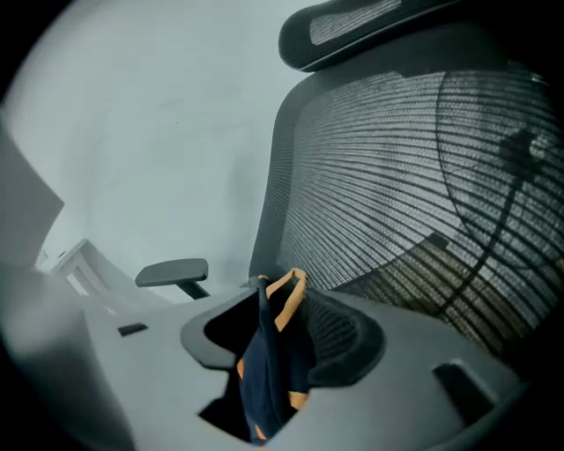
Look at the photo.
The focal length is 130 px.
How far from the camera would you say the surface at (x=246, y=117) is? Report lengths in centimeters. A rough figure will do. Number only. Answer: 30
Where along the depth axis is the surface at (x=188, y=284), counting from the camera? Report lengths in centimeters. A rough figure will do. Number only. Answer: 33
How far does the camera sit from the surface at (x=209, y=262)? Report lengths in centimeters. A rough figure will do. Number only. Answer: 47
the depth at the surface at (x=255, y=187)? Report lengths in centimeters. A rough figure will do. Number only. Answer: 40
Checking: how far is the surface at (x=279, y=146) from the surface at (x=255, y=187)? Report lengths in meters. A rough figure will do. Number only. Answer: 0.19
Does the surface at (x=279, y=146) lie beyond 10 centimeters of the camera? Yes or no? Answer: Yes
